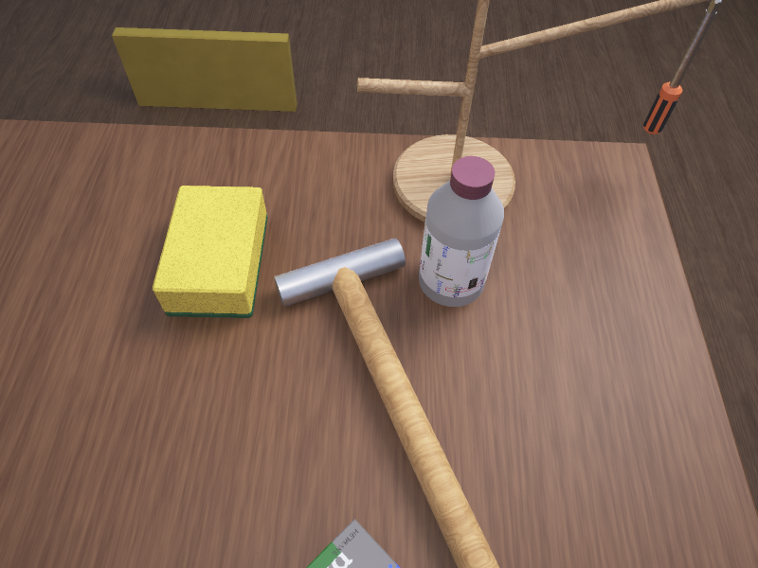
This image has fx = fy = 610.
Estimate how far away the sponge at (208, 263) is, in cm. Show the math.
Actual size: about 11.7 cm
Edges: (200, 316), (220, 186)
Size in the image = sqrt((220 - 200)^2 + (316 - 186)^2) = 132 px
Distance = focal length * actual size / size in the image = 610 * 11.7 / 132 = 54.1 cm
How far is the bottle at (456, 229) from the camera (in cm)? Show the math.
Actual size: about 5.4 cm
Edges: (426, 222), (496, 240)
Size in the image = sqrt((496 - 426)^2 + (240 - 222)^2) = 72 px
Distance = focal length * actual size / size in the image = 610 * 5.4 / 72 = 45.8 cm
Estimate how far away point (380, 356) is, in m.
0.463
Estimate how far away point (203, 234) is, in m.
0.506
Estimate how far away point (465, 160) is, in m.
0.431
